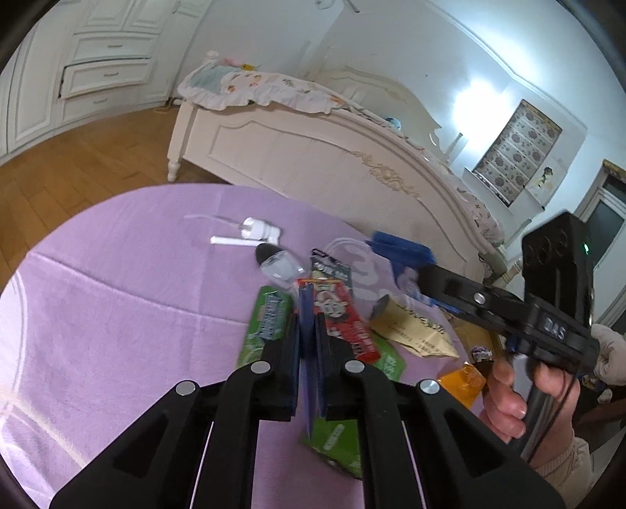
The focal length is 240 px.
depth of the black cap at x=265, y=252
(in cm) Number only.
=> 24.6
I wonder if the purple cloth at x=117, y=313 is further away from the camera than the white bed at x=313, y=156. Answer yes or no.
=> No.
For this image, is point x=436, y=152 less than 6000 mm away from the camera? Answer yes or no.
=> Yes.
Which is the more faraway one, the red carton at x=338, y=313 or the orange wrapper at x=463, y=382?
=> orange wrapper
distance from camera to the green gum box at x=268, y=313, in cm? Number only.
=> 18.5
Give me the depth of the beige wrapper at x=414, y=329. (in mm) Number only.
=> 260
